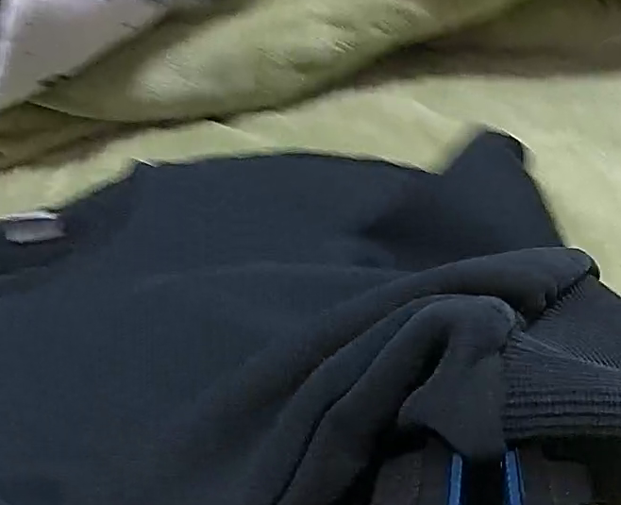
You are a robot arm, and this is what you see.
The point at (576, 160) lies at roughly 30.8 cm from the camera.
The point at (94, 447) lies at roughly 20.6 cm from the camera.
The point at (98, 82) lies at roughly 41.2 cm from the camera.
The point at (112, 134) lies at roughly 44.2 cm from the camera.
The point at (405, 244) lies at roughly 24.2 cm from the camera.
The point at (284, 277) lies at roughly 23.9 cm from the camera.
